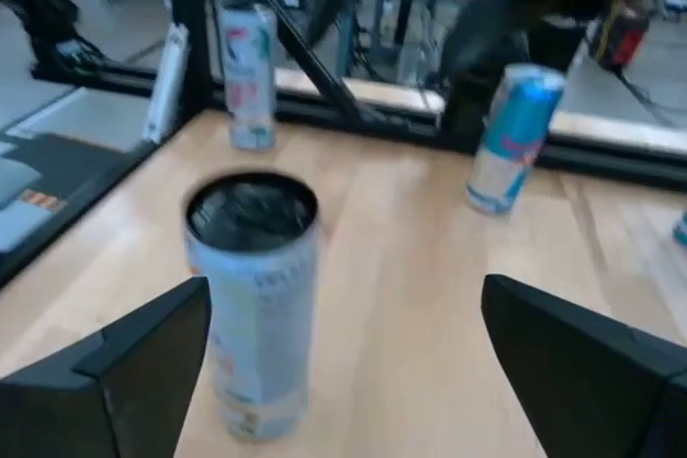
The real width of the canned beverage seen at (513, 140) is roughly two inches.
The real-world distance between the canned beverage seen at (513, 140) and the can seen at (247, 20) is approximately eleven inches.
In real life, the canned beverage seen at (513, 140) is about five inches long.
